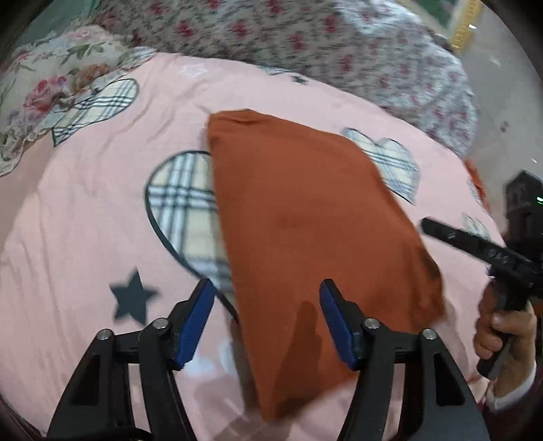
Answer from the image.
I'd like the distance from the camera to the rust-orange garment at (305, 221). (in centimetres)
Write "NOT_FOUND" for anything that's not in the picture.
20.6 centimeters
Depth to the spot at (381, 273), please. (in centimetres)
19.9 centimeters
